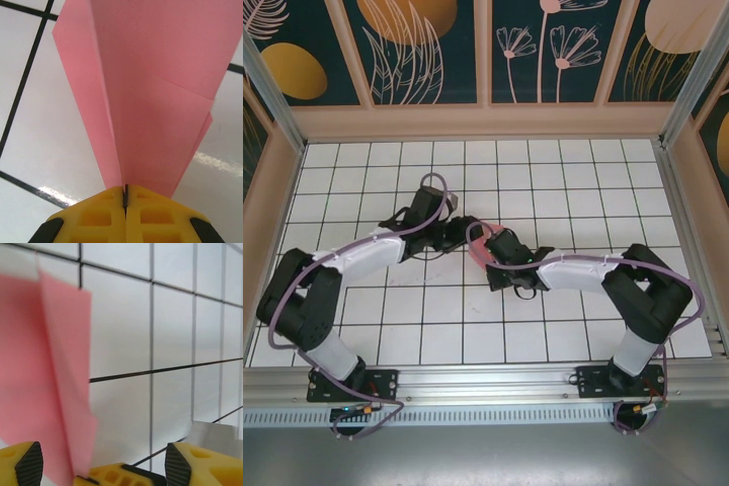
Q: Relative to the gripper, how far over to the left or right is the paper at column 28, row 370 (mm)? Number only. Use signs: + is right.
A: -54
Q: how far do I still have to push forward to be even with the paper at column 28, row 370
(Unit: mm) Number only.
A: 86
